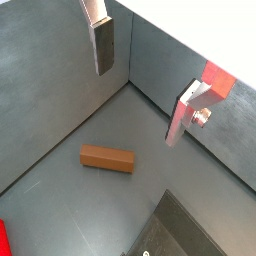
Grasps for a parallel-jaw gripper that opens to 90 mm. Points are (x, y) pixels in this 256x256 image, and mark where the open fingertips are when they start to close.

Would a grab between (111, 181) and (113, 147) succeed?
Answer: Yes

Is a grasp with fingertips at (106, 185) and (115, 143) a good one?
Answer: Yes

